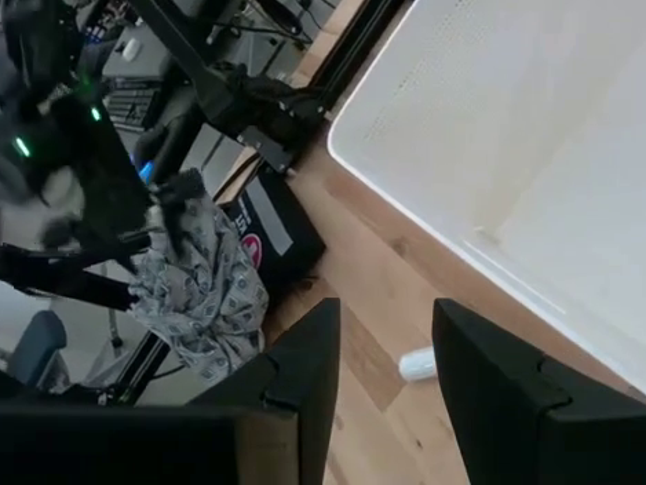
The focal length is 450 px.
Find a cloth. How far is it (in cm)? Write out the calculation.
Position in the image: (201, 305)
Edges: (159, 334), (247, 255)
Apparent size = √((247 − 159)² + (334 − 255)²) = 118 px
True size ≈ 15.1 cm
Depth = focal length × true size ÷ apparent size = 450 × 15.1 ÷ 118 = 57.6 cm
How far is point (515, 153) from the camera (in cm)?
40.7
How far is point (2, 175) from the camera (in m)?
0.404
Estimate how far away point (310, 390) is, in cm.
6.5
